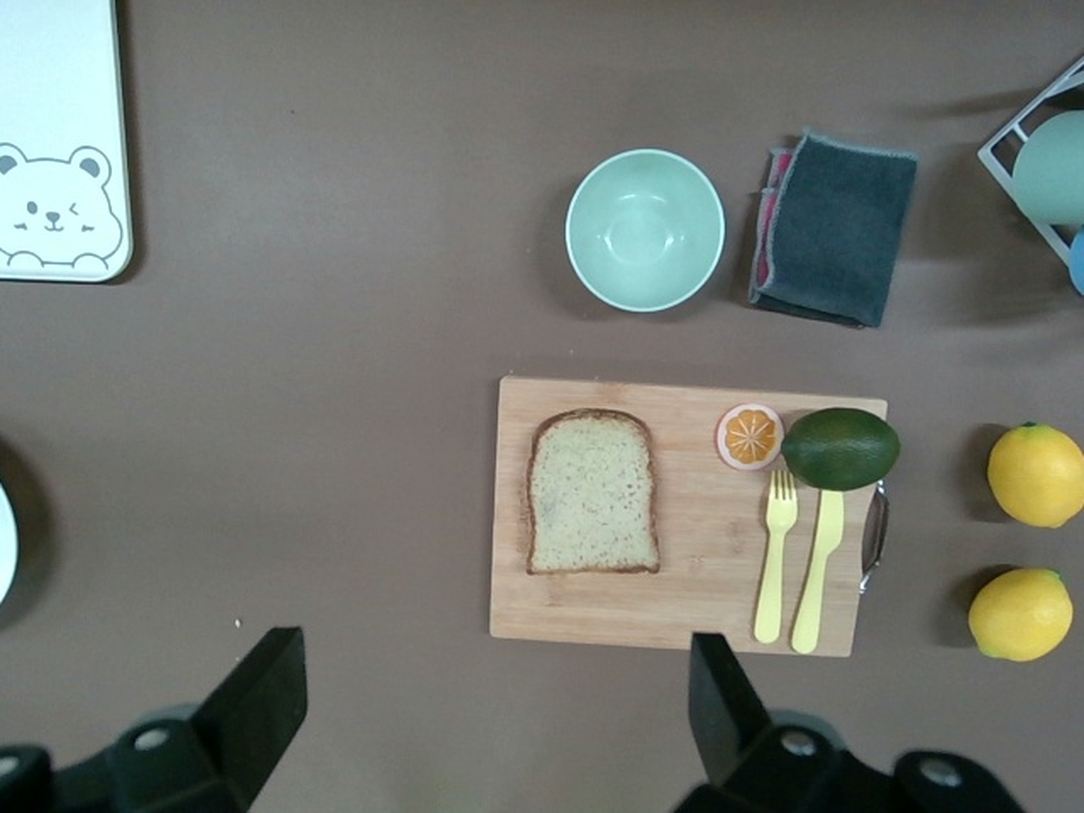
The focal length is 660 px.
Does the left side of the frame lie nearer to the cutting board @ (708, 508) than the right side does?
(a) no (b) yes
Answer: a
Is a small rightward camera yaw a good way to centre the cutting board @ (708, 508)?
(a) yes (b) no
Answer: a
